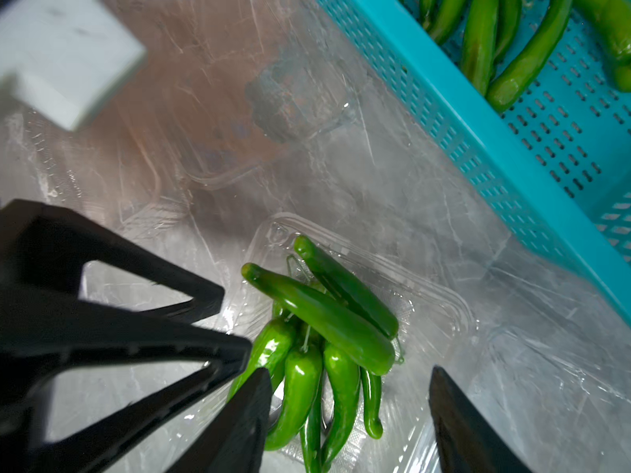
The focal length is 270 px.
Seen through the back of a slide of this image, which side holds the teal basket at (607, 179), right or left?
A: left B: right

A

Trimming one side off the image so that the part of the teal basket at (607, 179) is cut out, which side goes, the right or left?
A: right B: left

A

